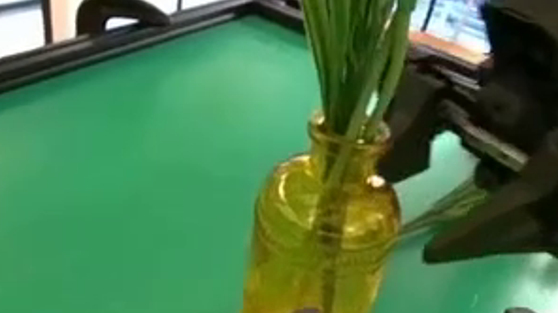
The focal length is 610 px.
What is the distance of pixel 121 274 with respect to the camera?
1.180ft

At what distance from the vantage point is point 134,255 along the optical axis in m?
0.376

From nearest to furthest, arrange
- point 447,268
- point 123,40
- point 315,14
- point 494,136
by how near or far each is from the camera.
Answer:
point 315,14 < point 494,136 < point 447,268 < point 123,40

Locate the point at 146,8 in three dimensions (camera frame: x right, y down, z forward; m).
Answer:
(-0.127, -0.141, 0.632)

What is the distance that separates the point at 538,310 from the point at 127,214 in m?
0.283

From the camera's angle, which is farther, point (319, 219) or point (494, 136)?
point (494, 136)

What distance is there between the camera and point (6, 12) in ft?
9.988

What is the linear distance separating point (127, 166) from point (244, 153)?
0.307ft

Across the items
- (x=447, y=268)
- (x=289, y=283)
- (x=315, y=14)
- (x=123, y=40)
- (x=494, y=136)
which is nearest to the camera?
(x=315, y=14)

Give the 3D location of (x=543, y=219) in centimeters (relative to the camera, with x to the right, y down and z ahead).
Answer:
(13.0, 3.1, 28.7)

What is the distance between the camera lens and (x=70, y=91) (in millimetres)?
540

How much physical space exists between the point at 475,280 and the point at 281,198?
0.766ft

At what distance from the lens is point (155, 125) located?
514 mm

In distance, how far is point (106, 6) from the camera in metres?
0.624

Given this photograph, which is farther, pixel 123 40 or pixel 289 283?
pixel 123 40

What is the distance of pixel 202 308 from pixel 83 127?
0.211 m

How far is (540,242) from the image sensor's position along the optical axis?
294 mm

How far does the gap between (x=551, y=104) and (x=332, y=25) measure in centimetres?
16.3

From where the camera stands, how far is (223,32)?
0.722m

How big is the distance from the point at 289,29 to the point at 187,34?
5.42 inches

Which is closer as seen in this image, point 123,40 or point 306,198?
point 306,198

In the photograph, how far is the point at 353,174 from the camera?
0.220 meters

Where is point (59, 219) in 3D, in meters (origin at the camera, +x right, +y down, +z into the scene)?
(-0.136, 0.041, 0.393)
